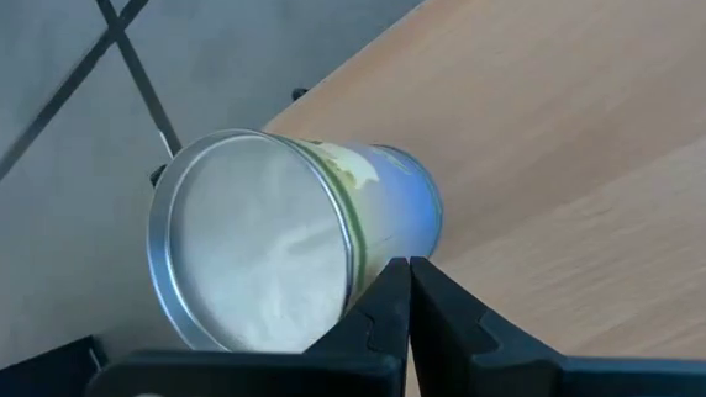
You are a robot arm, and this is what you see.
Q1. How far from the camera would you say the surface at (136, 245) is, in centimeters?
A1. Its depth is about 170.1 centimeters.

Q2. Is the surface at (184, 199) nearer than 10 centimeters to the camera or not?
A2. nope

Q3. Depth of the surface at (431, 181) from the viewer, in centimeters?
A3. Its depth is about 17.9 centimeters.

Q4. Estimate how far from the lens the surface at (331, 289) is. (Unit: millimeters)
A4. Looks like 121 millimeters.

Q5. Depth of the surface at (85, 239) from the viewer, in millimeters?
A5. About 1834 millimeters.

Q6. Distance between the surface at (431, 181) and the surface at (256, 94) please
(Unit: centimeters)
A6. The distance is about 128.6 centimeters.

